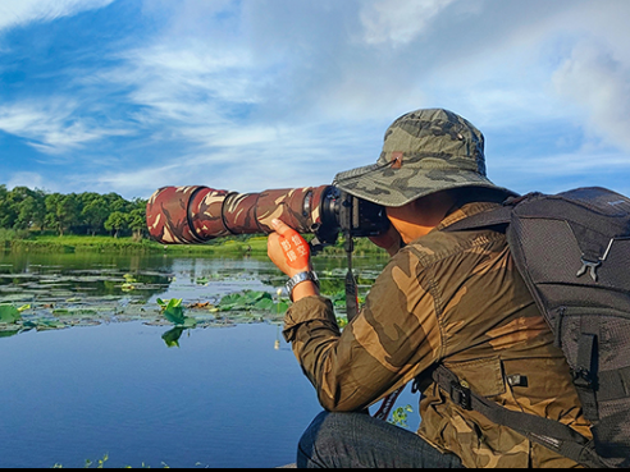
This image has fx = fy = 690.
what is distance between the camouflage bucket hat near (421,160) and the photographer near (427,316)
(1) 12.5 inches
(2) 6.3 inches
(1)
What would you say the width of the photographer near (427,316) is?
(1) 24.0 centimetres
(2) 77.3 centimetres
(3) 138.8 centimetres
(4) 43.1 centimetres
(4)
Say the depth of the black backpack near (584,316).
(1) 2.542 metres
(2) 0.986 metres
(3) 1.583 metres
(2)
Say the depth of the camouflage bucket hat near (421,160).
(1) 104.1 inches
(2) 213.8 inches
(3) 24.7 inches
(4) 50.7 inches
(4)
